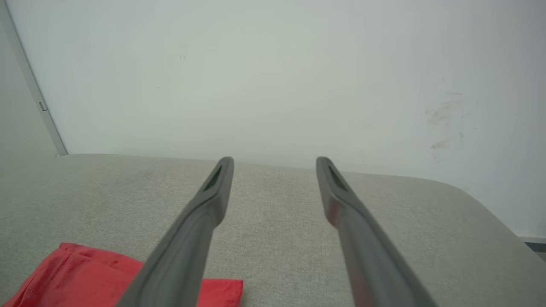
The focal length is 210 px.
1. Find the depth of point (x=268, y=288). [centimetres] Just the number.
22.7
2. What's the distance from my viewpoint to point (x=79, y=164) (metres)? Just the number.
0.524
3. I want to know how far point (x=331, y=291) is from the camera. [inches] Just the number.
8.8
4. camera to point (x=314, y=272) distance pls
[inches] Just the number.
9.6
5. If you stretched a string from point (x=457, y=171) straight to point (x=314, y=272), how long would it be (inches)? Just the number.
24.2
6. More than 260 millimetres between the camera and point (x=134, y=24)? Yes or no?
Yes.
